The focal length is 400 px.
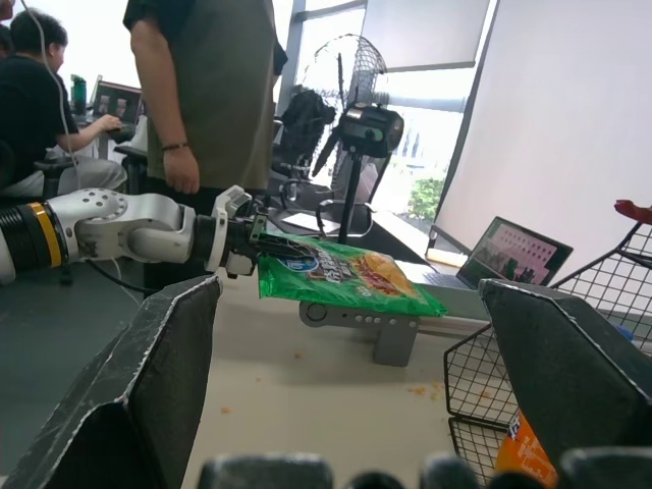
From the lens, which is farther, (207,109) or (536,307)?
(207,109)

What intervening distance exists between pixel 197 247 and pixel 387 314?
22.2 centimetres

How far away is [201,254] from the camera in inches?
16.47

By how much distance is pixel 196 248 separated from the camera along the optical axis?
415 mm

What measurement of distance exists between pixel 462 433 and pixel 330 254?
10.22 inches

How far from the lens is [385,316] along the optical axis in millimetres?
460

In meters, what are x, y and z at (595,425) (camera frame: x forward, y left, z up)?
(0.065, -0.045, -0.030)

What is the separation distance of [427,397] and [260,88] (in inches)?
31.51

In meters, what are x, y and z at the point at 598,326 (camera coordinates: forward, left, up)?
(0.069, -0.048, -0.014)

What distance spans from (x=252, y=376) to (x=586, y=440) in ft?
1.219

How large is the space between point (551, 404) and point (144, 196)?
409 millimetres

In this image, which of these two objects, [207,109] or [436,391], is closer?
[436,391]

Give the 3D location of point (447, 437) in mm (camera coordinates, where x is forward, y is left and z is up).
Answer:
(378, -121, -184)

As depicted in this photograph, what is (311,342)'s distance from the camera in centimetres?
48.5

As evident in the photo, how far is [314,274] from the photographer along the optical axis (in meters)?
0.467

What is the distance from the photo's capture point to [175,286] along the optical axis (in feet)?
0.281

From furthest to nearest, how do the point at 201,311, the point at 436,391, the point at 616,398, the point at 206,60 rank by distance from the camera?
the point at 206,60, the point at 436,391, the point at 201,311, the point at 616,398

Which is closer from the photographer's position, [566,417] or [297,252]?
[566,417]

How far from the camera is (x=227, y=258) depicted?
1.438 feet

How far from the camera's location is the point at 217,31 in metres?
0.926

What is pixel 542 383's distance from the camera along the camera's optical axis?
0.255ft

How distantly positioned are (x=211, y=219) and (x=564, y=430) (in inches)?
15.55

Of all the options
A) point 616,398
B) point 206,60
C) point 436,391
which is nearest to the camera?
point 616,398
